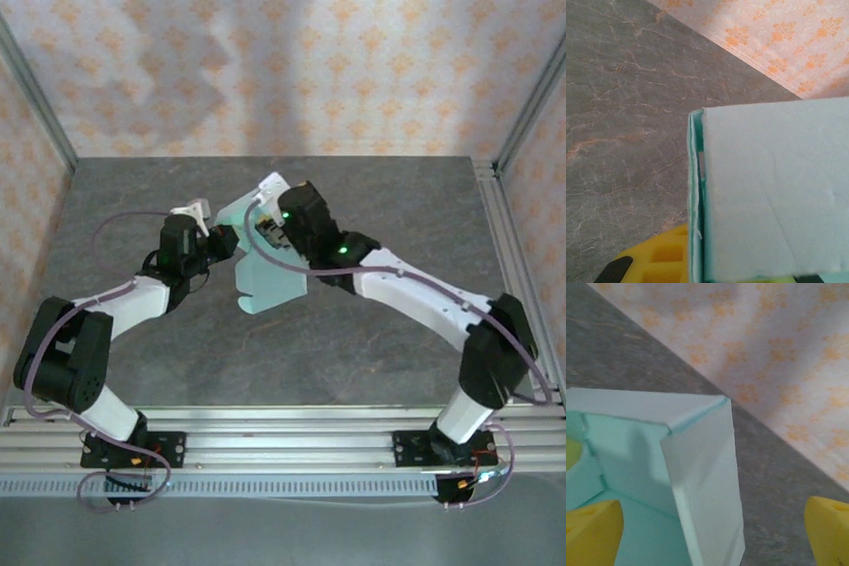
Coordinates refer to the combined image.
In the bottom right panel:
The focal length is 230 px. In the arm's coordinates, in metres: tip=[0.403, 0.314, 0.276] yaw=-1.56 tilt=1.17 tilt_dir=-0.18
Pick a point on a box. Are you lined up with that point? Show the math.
Box: pixel (698, 471)
Going straight down, the gripper lands at: (706, 514)
Gap right in the image ≈ -0.009 m
Gap up in the image ≈ 0.012 m
Image right, in the arm's axes = (cos(yaw), sin(yaw)) = (cos(-1.56), sin(-1.56)) = (0.011, -1.000)
Image up, in the arm's axes = (-sin(yaw), cos(yaw)) = (1.000, 0.011)
Move = gap right * image right + gap up * image up = -0.009 * (0.011, -1.000) + 0.012 * (1.000, 0.011) = (0.012, 0.009) m
Goal = tip + move = (0.403, 0.314) + (0.012, 0.009) = (0.415, 0.323) m
Distance to move = sqrt(0.012^2 + 0.009^2) = 0.015 m
Lined up (within 0.02 m)? 0.015 < 0.02, so yes
